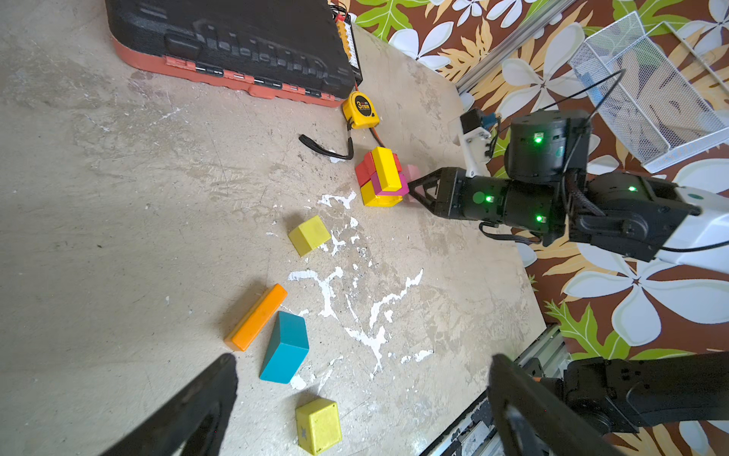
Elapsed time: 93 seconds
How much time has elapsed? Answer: 93 seconds
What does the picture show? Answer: A black robot arm reaches toward a stack of colourful blocks on a worn tabletop, with other loose blocks, a tape measure and a dark case nearby.
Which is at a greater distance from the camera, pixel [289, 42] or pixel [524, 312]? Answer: pixel [524, 312]
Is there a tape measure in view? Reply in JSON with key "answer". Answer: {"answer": "yes"}
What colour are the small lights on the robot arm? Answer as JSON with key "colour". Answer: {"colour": "green"}
